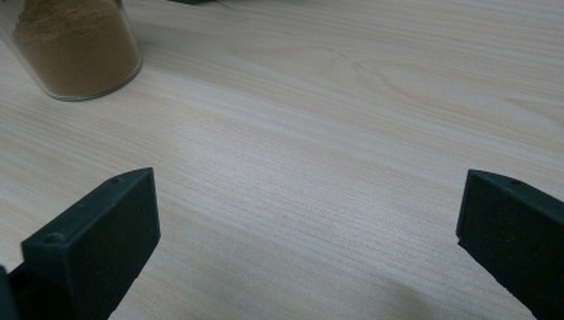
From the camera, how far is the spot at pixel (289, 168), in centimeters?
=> approx. 15 centimeters
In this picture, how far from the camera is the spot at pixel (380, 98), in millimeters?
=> approx. 177 millimeters
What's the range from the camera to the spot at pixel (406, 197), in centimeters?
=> approx. 14 centimeters
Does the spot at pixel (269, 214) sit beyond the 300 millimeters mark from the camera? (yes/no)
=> no
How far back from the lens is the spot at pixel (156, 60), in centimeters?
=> approx. 20 centimeters
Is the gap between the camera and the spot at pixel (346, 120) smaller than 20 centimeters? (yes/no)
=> yes
